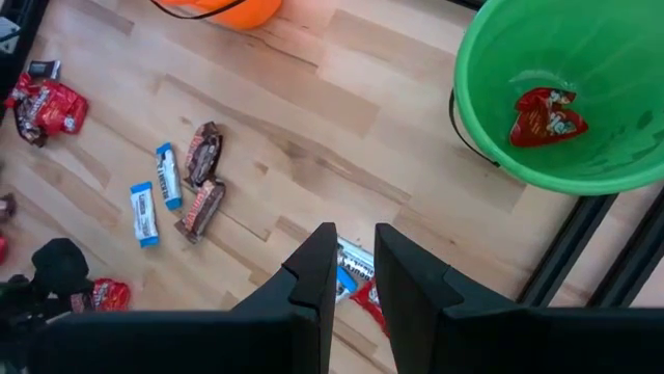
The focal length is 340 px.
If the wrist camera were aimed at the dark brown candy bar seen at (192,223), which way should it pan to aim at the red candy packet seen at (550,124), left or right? Right
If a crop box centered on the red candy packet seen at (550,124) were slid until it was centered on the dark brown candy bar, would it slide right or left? Left
